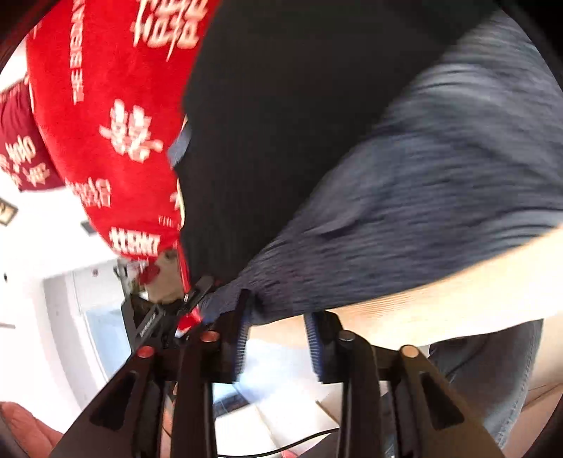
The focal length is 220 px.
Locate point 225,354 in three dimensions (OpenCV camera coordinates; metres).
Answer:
(-0.020, 0.046, 0.074)

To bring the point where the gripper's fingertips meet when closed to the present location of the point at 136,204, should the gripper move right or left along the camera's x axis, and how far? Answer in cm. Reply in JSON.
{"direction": "left", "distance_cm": 58.2}

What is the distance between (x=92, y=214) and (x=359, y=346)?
1151mm

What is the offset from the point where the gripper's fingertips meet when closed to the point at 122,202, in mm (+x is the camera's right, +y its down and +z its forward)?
(-653, -183, 611)

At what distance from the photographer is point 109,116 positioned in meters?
0.382

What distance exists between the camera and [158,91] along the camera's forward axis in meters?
0.363

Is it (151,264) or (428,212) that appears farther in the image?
(151,264)

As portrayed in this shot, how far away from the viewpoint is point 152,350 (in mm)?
70

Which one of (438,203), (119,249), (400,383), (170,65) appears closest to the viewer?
(400,383)

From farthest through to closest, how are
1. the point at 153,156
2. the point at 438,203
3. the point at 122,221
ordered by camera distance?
the point at 122,221 > the point at 153,156 > the point at 438,203

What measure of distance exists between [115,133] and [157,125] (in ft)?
0.485

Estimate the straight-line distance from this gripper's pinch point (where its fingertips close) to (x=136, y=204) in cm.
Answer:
87.3

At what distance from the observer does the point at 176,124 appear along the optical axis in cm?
47.5

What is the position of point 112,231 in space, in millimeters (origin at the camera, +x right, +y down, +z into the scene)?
(-874, -30, 913)

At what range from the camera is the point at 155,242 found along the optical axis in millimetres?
1081

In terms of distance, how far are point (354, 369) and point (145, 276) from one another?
1.508 m

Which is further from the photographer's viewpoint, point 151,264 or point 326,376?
point 151,264

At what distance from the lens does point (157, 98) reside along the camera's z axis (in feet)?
1.243

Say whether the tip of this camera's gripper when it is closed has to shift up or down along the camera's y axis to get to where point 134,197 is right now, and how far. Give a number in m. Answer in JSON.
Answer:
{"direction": "up", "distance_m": 0.195}

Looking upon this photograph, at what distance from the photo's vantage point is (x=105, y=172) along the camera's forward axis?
0.573 metres

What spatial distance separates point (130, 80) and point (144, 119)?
0.405 ft

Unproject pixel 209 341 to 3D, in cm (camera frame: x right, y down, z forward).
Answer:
(-2.7, 4.2, 7.7)

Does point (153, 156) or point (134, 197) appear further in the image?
point (134, 197)

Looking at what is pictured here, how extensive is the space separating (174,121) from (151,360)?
573mm

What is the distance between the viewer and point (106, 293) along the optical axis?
1843mm

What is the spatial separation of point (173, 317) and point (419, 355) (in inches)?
9.14

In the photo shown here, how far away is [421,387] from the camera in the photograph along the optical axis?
0.046 metres
